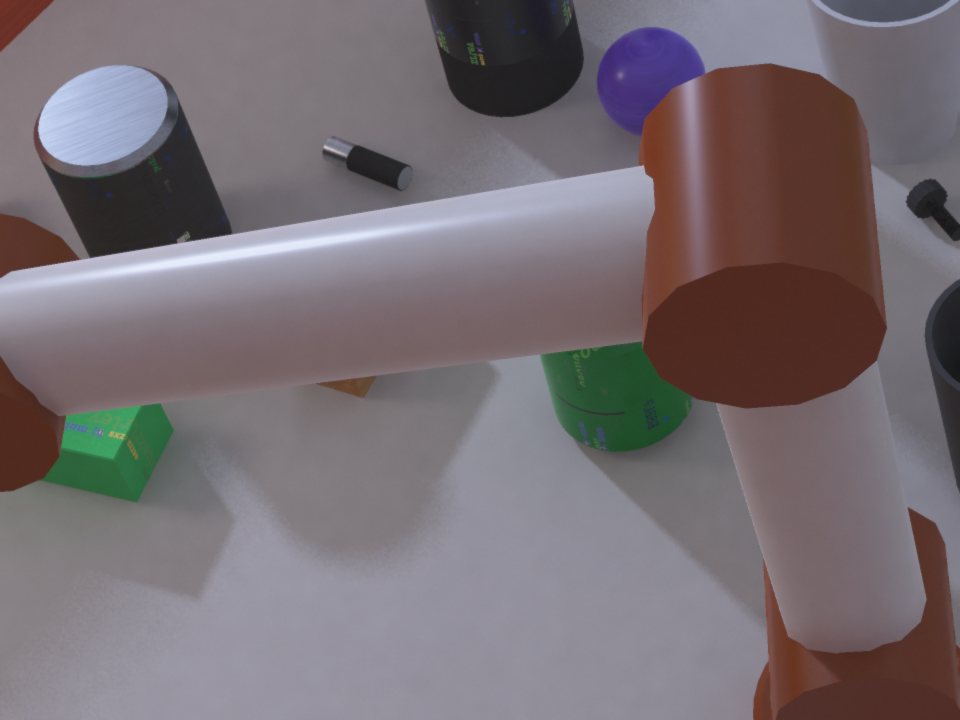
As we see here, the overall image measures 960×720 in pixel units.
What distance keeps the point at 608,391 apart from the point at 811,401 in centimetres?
31.5

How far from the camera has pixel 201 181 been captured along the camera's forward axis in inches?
46.01

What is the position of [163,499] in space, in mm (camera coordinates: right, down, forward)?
(-155, 68, 1130)

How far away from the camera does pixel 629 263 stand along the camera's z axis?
2.322ft

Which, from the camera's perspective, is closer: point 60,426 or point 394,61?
point 60,426

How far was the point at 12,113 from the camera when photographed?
1310 millimetres

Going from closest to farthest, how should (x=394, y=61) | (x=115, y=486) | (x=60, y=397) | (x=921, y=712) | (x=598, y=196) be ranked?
(x=598, y=196), (x=60, y=397), (x=921, y=712), (x=115, y=486), (x=394, y=61)

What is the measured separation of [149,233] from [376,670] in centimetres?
25.9

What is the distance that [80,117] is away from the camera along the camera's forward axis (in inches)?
44.88

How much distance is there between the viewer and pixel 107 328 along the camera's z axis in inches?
31.54

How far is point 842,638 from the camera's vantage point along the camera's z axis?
860mm

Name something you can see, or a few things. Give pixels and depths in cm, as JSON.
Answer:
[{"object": "ball", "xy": [644, 73], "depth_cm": 116.9}, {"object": "bolt", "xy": [932, 205], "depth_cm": 113.5}]

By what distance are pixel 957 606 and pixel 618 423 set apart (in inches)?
6.88

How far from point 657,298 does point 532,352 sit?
7.4 centimetres

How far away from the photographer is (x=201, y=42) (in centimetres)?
131.6

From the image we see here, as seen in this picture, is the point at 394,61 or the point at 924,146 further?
the point at 394,61

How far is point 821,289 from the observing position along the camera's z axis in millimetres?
674

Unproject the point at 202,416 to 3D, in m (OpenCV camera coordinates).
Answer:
(-0.139, 0.028, 1.156)
